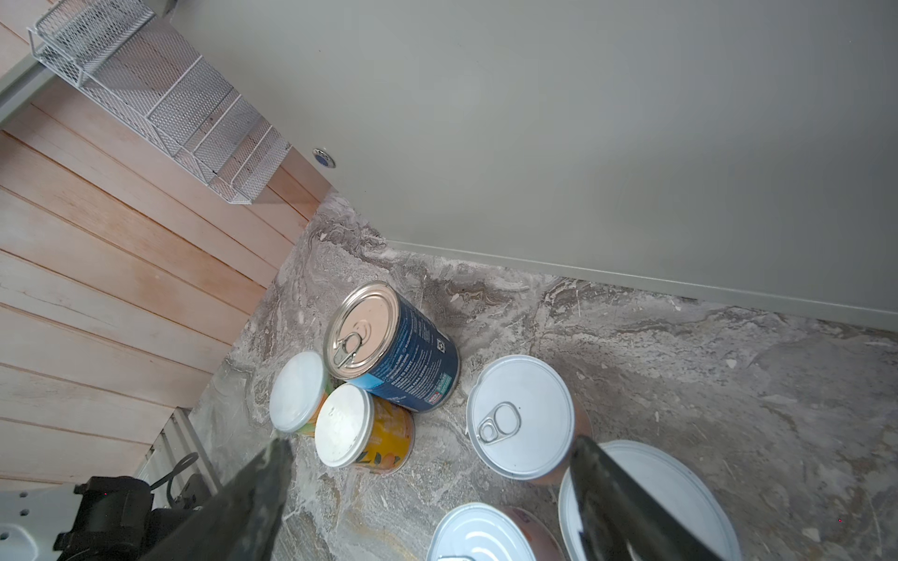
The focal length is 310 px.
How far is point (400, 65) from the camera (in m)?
0.193
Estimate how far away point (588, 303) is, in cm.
28.5
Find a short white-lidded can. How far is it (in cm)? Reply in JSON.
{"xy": [481, 532], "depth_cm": 19.3}
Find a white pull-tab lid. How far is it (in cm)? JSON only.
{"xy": [519, 400], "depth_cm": 21.8}
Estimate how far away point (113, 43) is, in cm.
46.3
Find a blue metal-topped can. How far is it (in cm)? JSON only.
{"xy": [388, 351], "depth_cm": 24.4}
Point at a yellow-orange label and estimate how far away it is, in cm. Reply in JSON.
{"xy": [388, 447], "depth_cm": 28.5}
